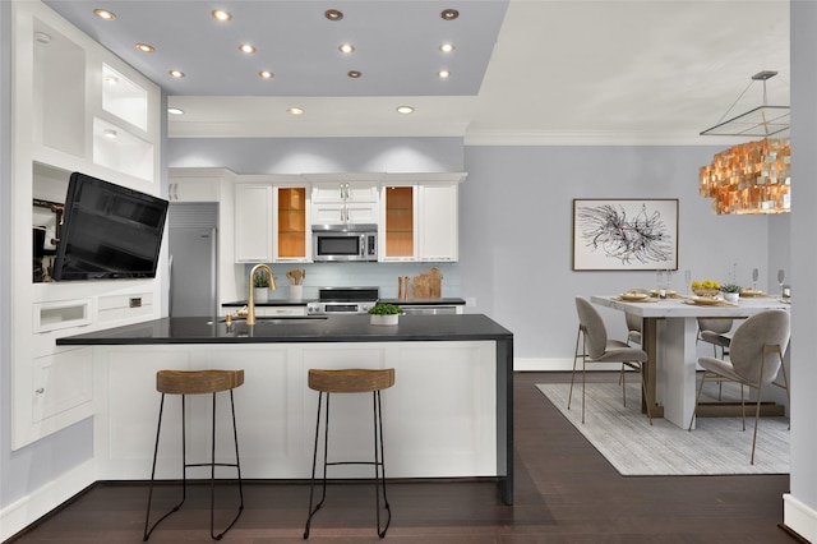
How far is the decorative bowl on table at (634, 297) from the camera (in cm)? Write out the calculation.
Edges: (619, 296), (649, 297)
Real span ≈ 27.0 cm
Apparent span = sqrt((649 - 619)^2 + (297 - 296)^2) = 30 px
Focal length ≈ 490 px
Depth = focal length * real span / apparent span = 490 * 27.0 / 30 = 441.0 cm
